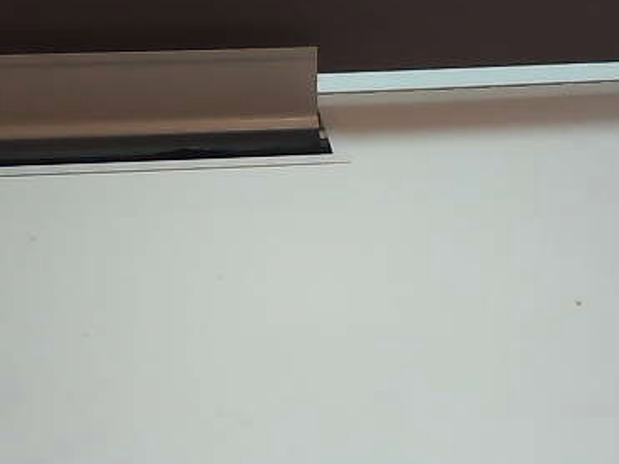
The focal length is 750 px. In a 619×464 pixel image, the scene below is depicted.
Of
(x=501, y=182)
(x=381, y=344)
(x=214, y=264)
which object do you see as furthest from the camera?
(x=501, y=182)

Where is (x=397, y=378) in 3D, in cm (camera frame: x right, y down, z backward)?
(4.1, 6.7, -34.6)

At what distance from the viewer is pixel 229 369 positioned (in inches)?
13.90

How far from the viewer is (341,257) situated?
44.3 cm

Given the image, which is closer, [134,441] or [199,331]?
[134,441]

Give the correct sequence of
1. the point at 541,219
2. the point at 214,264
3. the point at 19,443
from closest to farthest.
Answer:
1. the point at 19,443
2. the point at 214,264
3. the point at 541,219

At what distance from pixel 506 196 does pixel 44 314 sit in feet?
1.00

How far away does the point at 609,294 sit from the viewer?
40.6cm

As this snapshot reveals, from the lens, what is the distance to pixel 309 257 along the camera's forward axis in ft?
1.45

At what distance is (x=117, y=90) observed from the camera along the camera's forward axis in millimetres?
629

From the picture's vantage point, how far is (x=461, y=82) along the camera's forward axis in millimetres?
726

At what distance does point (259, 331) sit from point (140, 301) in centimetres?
7.1

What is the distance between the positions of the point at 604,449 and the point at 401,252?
0.17 m

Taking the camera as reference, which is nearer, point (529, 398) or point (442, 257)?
point (529, 398)

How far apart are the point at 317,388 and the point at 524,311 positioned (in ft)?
0.41

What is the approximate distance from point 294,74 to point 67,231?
25.1 centimetres

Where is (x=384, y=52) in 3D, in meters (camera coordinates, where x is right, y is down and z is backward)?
(0.066, -0.156, -0.672)

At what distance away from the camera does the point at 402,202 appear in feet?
1.66

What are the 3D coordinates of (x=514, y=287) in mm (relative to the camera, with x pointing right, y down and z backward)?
(112, 31, -414)

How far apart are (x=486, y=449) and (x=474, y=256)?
0.520 feet

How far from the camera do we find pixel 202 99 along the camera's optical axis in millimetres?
640

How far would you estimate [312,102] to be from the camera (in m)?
0.65

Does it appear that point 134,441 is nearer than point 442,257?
Yes
